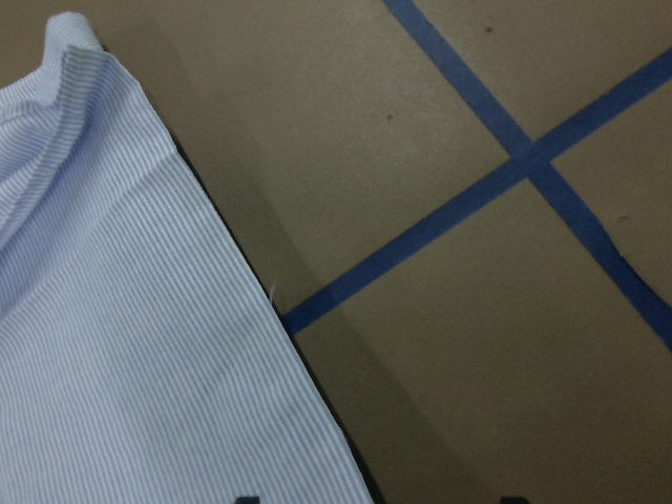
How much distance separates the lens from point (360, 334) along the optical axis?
0.648ft

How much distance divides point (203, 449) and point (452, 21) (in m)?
0.21

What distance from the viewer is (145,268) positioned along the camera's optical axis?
22.0 cm

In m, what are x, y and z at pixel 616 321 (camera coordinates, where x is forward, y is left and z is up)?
(0.170, -0.098, -0.025)

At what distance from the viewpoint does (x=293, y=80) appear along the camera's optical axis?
231 mm

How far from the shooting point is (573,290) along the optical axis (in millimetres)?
176

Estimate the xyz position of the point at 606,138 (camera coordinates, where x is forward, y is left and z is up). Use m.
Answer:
(0.182, -0.101, 0.042)

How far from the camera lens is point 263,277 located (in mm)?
216

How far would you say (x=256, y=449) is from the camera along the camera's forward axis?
0.636ft

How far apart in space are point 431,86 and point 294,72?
0.07 m

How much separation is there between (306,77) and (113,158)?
100 millimetres

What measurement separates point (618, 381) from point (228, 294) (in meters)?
0.15

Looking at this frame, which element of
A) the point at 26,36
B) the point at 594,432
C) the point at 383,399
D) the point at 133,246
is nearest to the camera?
the point at 594,432

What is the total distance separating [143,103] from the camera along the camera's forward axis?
0.752 ft

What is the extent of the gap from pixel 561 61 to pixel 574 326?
0.10 meters

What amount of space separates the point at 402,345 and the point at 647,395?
0.08 m

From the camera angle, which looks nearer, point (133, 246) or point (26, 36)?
point (133, 246)

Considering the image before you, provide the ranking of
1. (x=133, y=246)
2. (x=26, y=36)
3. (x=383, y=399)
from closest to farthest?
1. (x=383, y=399)
2. (x=133, y=246)
3. (x=26, y=36)

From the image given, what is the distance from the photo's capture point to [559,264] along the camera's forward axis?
7.07 inches

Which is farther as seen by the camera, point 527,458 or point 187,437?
point 187,437

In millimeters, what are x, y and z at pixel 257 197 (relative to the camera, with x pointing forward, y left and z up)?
(225, 37, 24)

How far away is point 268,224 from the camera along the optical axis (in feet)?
0.72

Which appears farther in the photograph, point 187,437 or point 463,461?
point 187,437
